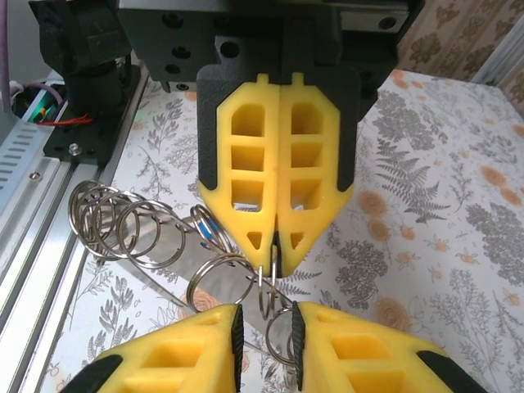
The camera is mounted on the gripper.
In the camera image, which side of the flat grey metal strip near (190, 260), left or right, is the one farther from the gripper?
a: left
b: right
a

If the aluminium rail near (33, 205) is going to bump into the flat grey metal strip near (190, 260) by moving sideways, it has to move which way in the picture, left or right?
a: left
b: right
b

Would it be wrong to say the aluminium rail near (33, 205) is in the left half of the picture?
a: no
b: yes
a

